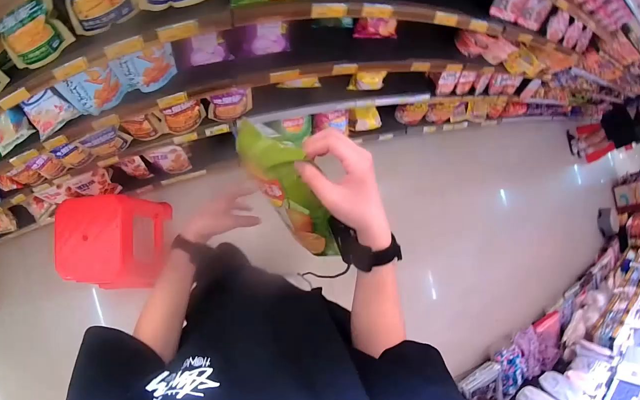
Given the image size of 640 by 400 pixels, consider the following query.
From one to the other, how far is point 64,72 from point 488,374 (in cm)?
204.5

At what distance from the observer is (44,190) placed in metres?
0.839

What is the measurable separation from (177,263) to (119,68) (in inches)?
21.38

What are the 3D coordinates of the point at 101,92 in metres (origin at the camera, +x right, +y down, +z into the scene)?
(-0.551, -0.303, 0.619)

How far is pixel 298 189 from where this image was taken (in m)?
0.363

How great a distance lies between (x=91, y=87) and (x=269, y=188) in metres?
0.597

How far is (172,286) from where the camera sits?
392mm

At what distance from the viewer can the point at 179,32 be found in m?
0.517

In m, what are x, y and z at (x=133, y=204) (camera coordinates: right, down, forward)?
(-0.632, 0.004, 0.913)

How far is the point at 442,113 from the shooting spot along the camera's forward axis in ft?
5.025

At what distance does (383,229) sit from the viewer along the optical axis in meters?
0.349

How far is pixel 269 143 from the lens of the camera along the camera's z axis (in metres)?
0.368

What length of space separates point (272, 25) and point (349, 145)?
600mm

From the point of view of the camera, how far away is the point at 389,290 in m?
0.365

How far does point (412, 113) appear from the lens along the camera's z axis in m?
1.457

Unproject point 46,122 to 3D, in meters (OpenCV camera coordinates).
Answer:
(-0.718, -0.239, 0.565)
